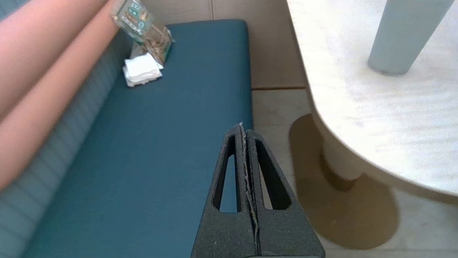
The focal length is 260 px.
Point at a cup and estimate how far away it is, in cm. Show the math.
Position in the image: (403, 34)
Edge pixels: (382, 14), (426, 43)
Span in pixels = √((426 - 382)² + (43 - 14)²) = 53 px
True span ≈ 7.4 cm
Distance from the camera = focal length · true span / span in pixels = 260 · 7.4 / 53 = 36.3 cm
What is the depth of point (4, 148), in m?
0.468
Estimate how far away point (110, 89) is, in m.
0.944
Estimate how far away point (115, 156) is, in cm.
72.6
